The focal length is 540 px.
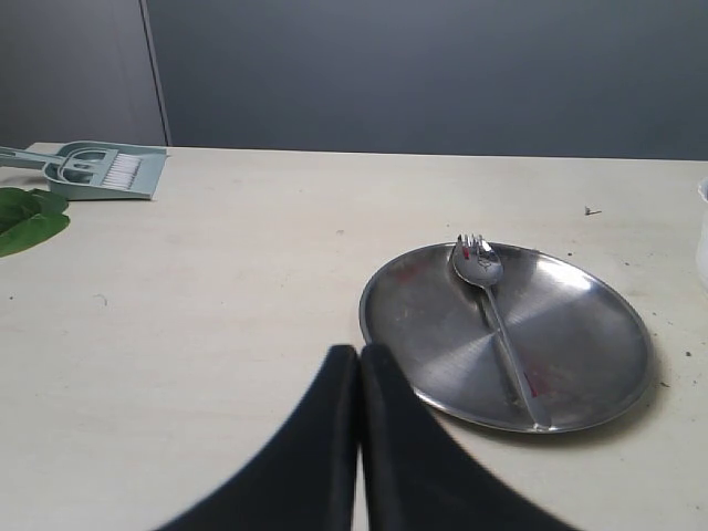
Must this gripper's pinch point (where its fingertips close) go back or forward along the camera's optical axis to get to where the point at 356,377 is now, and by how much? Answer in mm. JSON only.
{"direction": "back", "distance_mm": 21}

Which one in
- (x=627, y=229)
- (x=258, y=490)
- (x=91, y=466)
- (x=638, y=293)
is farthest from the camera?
(x=627, y=229)

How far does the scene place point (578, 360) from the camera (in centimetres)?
38.1

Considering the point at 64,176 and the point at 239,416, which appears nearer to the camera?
the point at 239,416

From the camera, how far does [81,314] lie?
41.7cm

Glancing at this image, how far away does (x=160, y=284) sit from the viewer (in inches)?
17.74

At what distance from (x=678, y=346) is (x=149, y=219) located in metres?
0.469

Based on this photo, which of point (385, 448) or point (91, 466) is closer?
point (385, 448)

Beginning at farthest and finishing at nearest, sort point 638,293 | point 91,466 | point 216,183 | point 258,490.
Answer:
point 216,183
point 638,293
point 91,466
point 258,490

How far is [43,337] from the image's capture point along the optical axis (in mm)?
394

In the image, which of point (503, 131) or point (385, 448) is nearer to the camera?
point (385, 448)

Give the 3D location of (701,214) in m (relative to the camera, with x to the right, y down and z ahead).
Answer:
(0.364, -0.028, 0.572)

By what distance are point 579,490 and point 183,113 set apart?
942 millimetres

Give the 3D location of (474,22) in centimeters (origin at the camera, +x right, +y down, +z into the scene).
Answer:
(20.5, -36.7, 92.0)

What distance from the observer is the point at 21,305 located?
0.425 metres

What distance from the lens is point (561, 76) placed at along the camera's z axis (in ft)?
3.163

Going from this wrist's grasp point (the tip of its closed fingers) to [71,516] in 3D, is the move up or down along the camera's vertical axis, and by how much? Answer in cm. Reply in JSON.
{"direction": "down", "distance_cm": 11.0}

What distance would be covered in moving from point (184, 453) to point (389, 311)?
17.5 centimetres

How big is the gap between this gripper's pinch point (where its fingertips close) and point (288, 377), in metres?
0.257

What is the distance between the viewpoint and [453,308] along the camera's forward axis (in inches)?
16.89

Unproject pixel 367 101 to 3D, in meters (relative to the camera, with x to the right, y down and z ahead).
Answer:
(0.029, -0.257, 1.000)

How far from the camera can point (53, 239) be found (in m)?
0.505

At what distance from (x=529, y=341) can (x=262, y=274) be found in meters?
0.221

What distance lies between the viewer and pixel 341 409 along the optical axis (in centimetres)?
8.8

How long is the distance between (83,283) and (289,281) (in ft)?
0.549

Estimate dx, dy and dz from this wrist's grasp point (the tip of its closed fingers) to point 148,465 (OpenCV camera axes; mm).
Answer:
(-116, 94, 189)

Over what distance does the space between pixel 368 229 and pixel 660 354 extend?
10.40 inches
